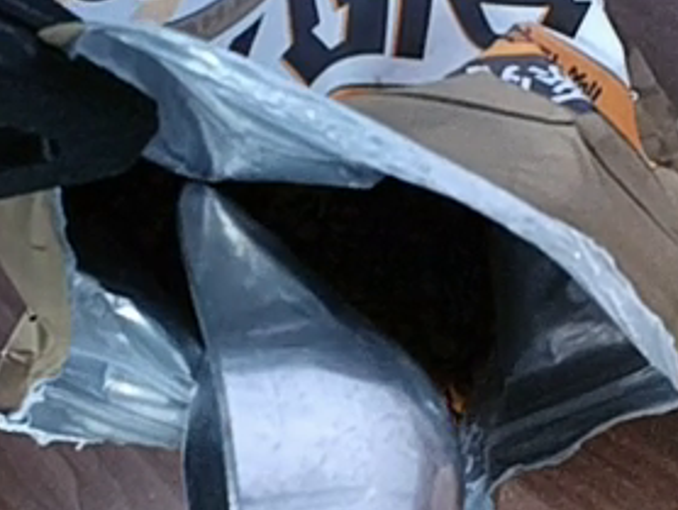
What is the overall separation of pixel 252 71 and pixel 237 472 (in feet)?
0.16

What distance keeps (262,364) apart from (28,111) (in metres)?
0.05

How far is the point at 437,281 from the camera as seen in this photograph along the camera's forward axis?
0.17m

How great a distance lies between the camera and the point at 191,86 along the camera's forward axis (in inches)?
4.25

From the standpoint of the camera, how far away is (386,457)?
0.10 meters

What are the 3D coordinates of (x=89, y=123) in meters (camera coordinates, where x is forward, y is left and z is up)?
(0.111, 0.035, 0.018)

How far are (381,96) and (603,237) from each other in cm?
4.0

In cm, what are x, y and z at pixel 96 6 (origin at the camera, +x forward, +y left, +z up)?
(23.2, 7.2, 7.4)

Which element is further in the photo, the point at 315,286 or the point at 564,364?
the point at 564,364

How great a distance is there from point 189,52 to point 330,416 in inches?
1.94

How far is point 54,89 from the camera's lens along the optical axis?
0.336ft

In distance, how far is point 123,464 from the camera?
328 millimetres

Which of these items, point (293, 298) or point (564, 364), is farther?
point (564, 364)

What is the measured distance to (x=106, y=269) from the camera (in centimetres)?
15.0

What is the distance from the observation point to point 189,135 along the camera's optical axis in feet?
0.40

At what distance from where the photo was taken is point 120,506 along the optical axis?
0.32m

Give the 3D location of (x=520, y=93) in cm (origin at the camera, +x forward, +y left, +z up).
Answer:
(13.5, -3.1, 2.7)

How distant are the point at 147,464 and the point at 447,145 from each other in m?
0.25

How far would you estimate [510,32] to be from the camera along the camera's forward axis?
184mm

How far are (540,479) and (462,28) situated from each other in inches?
6.85
